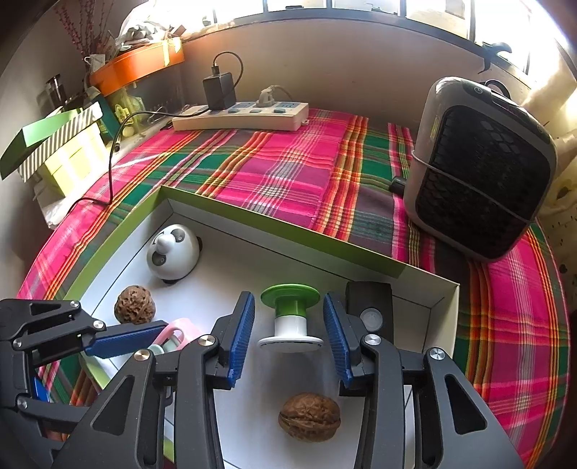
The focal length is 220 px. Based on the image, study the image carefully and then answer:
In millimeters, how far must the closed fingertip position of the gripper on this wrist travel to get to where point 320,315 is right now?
21

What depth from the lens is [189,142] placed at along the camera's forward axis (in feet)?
1.010

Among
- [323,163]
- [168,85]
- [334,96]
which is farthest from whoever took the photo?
[168,85]

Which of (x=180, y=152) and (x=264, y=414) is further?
(x=180, y=152)

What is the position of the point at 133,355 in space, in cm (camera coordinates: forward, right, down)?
(6.1, -5.8, 4.3)

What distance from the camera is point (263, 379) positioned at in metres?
0.107

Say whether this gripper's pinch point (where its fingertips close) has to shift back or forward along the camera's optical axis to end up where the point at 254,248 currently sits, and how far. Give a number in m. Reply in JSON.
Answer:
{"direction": "forward", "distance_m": 0.034}

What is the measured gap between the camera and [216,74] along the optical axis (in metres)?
0.285

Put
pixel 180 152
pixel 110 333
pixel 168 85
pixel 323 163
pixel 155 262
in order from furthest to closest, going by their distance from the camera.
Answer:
pixel 168 85 > pixel 180 152 > pixel 323 163 > pixel 155 262 > pixel 110 333

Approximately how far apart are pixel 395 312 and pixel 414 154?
11.5 cm

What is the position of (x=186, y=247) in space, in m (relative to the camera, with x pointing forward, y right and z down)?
(0.149, -0.073, 0.004)

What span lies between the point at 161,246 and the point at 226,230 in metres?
0.052

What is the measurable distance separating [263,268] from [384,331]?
0.292 ft

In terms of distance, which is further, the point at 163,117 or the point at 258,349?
the point at 163,117

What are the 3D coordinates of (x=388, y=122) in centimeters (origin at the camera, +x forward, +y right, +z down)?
(32.4, 18.0, -21.2)

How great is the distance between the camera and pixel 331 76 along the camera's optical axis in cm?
33.6

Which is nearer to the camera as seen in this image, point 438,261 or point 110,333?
point 110,333

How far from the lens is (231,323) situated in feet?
0.297

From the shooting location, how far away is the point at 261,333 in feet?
0.408

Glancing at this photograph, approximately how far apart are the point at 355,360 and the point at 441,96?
15.7 centimetres

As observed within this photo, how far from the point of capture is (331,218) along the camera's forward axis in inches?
7.13

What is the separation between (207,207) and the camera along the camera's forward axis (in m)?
0.159

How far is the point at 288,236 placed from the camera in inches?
5.45

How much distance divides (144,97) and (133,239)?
0.438m

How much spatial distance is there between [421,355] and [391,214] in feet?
0.456

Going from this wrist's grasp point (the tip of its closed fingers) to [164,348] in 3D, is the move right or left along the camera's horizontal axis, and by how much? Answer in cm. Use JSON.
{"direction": "left", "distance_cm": 6.9}

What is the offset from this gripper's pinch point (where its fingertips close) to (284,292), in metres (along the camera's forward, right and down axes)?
(-0.020, -0.002, -0.011)
